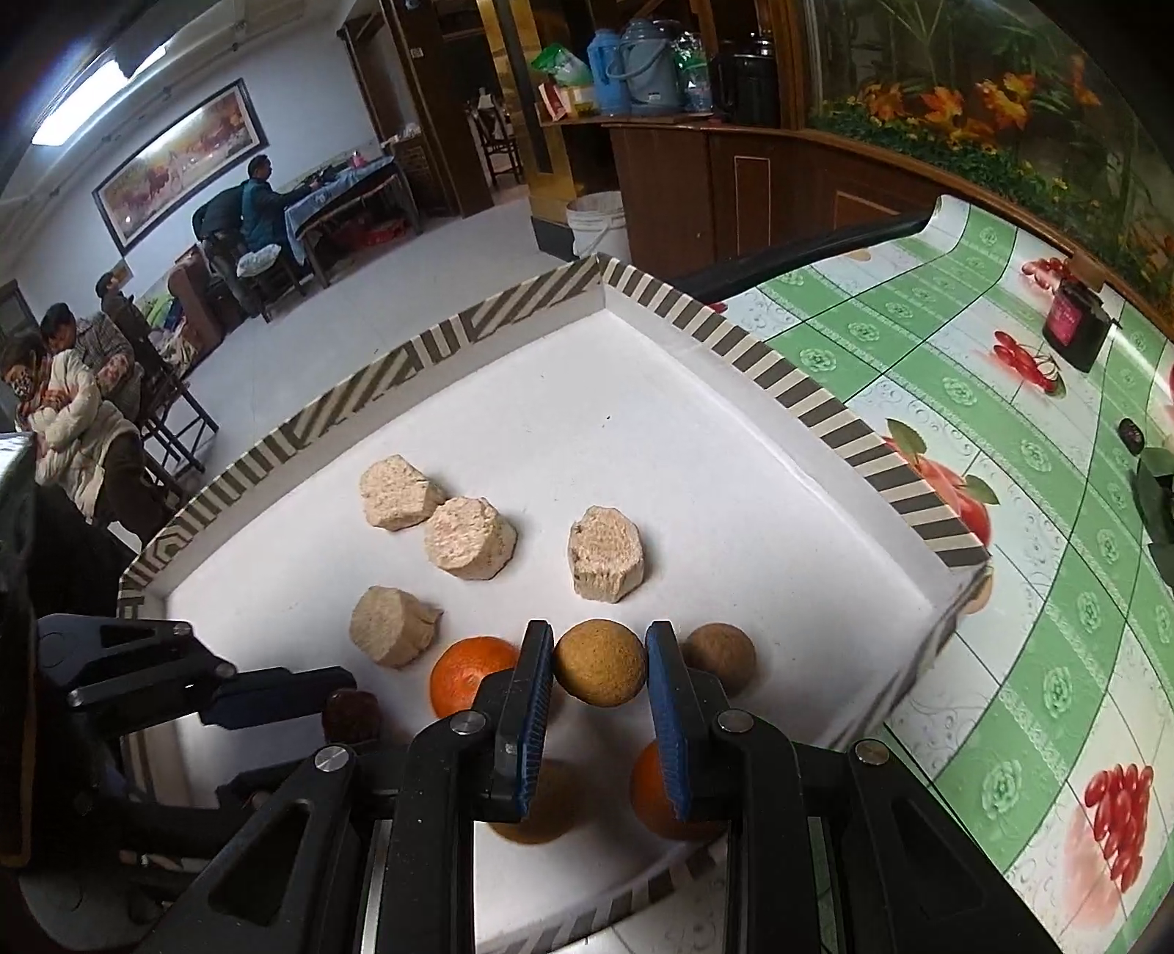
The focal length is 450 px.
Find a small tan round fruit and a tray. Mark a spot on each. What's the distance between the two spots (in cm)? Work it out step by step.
Small tan round fruit: at (601, 664), depth ≈ 10.7 cm
Tray: at (588, 385), depth ≈ 20.5 cm
Difference across the image ≈ 9.9 cm
Depth difference = 20.5 − 10.7 = 9.8 cm
Distance = √(difference across the image² + depth difference²) = √(9.9² + 9.8²) = 13.9 cm
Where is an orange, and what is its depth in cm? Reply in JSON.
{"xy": [454, 680], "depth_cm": 11.8}
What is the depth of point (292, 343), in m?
2.20
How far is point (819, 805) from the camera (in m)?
0.06
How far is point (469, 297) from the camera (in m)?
1.91
